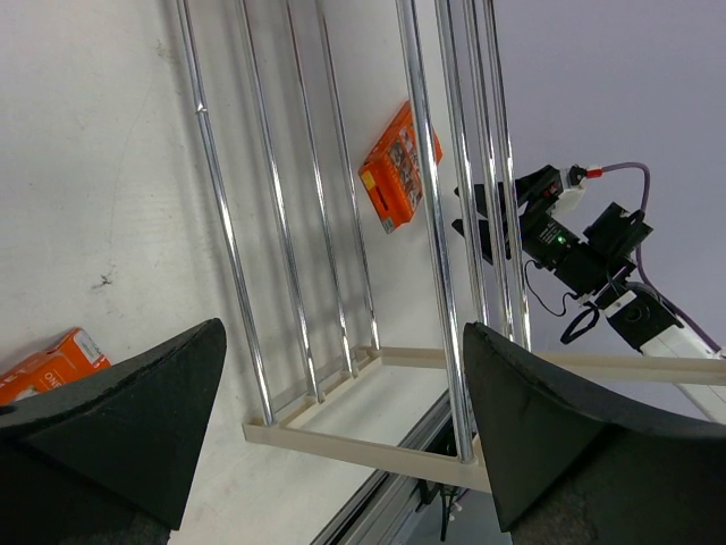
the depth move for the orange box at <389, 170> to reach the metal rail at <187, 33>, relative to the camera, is closer
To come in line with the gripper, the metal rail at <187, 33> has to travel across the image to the right.
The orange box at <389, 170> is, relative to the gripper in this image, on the right.
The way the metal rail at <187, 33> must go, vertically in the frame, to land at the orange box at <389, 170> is down.
